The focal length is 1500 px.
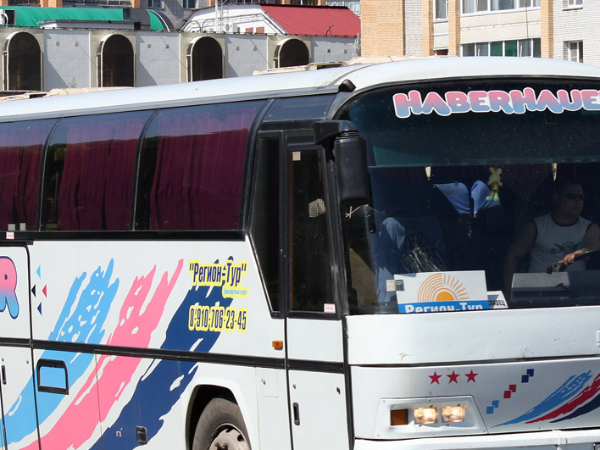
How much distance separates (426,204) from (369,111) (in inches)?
25.5

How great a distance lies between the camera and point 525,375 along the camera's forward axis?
837cm

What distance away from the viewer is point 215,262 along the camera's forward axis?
379 inches

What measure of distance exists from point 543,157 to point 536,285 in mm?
787

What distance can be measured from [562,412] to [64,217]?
14.7 feet

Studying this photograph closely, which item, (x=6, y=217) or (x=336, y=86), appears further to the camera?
(x=6, y=217)

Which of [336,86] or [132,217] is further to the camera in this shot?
[132,217]

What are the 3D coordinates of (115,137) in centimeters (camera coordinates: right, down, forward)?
(-133, -63, 1087)

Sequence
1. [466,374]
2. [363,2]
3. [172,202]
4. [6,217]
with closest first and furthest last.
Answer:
[466,374] → [172,202] → [6,217] → [363,2]

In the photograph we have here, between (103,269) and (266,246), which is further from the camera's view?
(103,269)

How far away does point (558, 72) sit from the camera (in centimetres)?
913

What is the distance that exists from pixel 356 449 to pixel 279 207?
162cm

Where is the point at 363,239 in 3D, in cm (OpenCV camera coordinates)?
(35, 8, 843)

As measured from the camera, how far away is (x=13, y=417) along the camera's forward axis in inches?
472

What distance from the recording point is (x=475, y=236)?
27.9 ft

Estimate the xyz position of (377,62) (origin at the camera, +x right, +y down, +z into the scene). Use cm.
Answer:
(48, -100, 926)

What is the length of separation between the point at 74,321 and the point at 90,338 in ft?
0.83

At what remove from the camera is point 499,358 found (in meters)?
8.33

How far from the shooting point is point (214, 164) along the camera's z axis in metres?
9.78

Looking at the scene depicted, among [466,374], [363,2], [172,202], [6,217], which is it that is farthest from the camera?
[363,2]

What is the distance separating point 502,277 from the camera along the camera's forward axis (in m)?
8.50

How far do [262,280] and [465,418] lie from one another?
163 centimetres

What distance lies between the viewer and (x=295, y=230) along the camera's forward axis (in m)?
8.92
